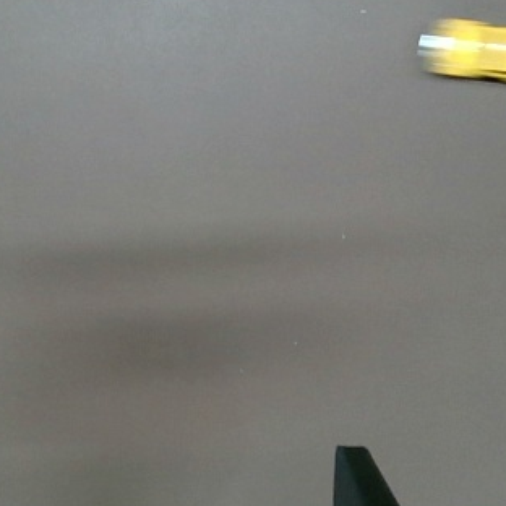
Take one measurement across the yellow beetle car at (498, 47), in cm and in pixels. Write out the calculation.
True size ≈ 4.2 cm
Edges: (495, 77), (501, 27)
Size in pixels = sqrt((501 - 495)^2 + (77 - 27)^2) = 50 px
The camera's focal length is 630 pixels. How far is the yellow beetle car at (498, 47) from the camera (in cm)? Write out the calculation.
Depth = focal length * true size / size in pixels = 630 * 4.2 / 50 = 52.9 cm
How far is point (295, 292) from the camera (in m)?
0.587
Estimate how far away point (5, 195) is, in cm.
57.0
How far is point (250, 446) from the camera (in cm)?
62.0
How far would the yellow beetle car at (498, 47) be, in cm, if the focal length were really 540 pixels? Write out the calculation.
Depth = focal length * true size / size in pixels = 540 * 4.2 / 50 = 45.4 cm
